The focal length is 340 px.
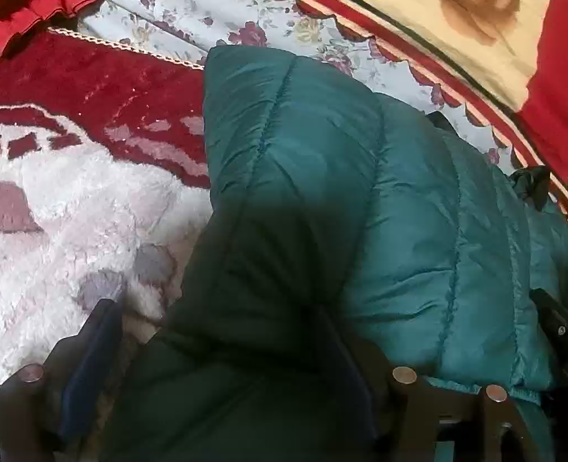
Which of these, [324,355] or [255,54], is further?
[255,54]

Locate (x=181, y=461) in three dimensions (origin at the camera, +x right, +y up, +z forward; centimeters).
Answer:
(-2.5, -6.6, 7.8)

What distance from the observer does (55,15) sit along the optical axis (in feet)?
0.692

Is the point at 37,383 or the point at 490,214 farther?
the point at 490,214

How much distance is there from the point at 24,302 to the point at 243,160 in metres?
0.105

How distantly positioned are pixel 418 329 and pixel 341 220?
0.156 feet

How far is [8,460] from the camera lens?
0.037 meters

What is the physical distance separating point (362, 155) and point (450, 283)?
62mm

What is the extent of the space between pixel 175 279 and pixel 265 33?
0.216 meters

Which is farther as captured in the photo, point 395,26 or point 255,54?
point 395,26

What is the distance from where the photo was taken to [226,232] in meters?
0.112

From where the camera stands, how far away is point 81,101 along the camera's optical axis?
0.207m

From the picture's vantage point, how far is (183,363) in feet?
0.311

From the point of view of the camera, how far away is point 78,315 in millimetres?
109

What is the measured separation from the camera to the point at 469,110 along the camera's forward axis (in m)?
0.277

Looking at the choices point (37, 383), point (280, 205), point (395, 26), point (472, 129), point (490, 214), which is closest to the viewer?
point (37, 383)

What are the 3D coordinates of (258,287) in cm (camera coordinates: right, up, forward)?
(-0.8, -1.7, 10.6)

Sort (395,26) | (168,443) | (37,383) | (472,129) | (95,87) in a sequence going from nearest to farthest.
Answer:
(37,383), (168,443), (95,87), (395,26), (472,129)

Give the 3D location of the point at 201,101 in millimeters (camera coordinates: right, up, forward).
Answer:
(-58, 95, 234)

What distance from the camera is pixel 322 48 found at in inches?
10.10

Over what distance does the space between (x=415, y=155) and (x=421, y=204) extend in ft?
0.091

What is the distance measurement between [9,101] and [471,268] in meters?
0.311

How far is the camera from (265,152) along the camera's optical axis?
0.126m
